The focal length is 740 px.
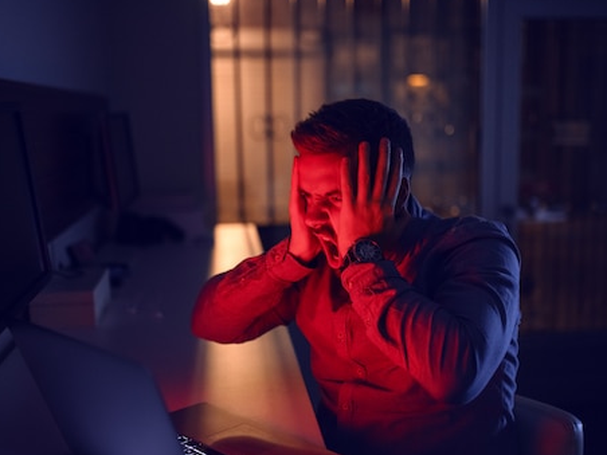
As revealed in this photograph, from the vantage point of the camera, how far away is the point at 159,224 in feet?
10.9

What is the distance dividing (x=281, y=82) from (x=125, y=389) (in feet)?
11.2

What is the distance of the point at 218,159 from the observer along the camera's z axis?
14.1 ft

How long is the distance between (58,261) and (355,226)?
1.30 m

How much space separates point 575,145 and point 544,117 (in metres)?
0.24

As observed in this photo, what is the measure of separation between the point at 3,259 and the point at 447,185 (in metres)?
3.40

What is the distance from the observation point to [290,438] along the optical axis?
4.17 ft

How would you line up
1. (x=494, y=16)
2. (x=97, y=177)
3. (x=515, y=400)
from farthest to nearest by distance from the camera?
(x=494, y=16), (x=97, y=177), (x=515, y=400)

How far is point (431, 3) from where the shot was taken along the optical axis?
418 centimetres

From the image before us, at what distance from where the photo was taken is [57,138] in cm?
249

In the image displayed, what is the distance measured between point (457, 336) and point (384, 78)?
318 cm

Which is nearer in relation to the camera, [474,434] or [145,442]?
[145,442]

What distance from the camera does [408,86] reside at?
167 inches

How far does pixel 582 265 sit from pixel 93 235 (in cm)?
272

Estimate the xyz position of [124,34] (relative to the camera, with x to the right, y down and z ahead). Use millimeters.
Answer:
(-950, -1026, 3998)

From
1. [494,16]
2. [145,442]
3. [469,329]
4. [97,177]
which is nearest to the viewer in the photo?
[145,442]

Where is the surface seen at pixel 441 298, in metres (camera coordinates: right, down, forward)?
(0.25, 0.13, 1.35)

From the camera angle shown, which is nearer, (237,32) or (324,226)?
(324,226)

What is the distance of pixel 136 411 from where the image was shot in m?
0.95

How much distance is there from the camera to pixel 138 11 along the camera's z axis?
400 cm

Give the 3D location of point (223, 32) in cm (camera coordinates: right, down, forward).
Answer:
(-44, -108, 416)

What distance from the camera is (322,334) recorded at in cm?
158

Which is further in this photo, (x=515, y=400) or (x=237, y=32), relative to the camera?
(x=237, y=32)
